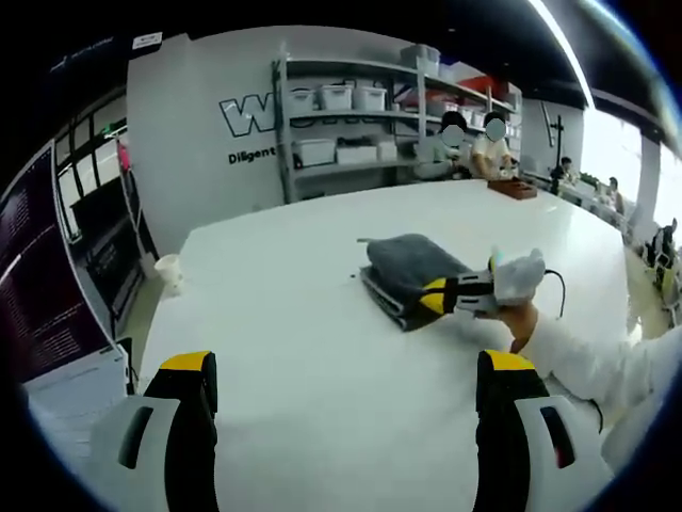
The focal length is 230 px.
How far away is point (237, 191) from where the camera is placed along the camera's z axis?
231.0cm

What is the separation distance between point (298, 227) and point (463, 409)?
27.33 inches

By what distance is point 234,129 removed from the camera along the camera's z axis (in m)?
1.966

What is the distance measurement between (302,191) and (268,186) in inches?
16.25

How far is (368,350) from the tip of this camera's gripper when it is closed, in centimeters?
22.8

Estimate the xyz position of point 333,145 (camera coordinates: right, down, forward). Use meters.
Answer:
(-0.135, -1.164, 2.163)

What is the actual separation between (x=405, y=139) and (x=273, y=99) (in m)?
1.812

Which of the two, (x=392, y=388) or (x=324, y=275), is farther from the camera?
(x=324, y=275)

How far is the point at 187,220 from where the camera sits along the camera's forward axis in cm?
213.9

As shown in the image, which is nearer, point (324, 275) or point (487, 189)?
point (324, 275)

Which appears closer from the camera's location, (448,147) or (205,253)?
(205,253)

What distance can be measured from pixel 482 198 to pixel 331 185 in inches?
78.05

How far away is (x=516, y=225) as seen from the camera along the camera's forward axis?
2.336 ft

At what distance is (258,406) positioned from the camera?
0.800ft

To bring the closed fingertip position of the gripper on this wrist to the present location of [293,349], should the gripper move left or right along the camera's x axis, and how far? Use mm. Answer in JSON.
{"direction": "left", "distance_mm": 82}

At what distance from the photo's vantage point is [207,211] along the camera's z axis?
7.343ft

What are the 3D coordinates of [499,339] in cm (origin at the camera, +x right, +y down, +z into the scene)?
(26.5, 14.3, 30.6)

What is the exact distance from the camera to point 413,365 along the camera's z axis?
296mm

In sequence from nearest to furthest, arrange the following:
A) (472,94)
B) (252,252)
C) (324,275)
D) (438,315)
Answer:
1. (438,315)
2. (324,275)
3. (252,252)
4. (472,94)

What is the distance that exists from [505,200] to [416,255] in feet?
3.295

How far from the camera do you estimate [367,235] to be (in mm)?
677

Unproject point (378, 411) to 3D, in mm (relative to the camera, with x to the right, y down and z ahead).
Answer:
(42, 197, 239)

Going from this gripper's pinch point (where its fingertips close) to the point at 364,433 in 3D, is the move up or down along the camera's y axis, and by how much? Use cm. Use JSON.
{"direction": "down", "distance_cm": 16.4}

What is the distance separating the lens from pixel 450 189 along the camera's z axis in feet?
3.757

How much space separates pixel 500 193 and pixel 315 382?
1420 mm

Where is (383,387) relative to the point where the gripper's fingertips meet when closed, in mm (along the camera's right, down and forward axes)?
(53, 128, 146)

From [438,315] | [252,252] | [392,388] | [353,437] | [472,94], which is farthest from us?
[472,94]
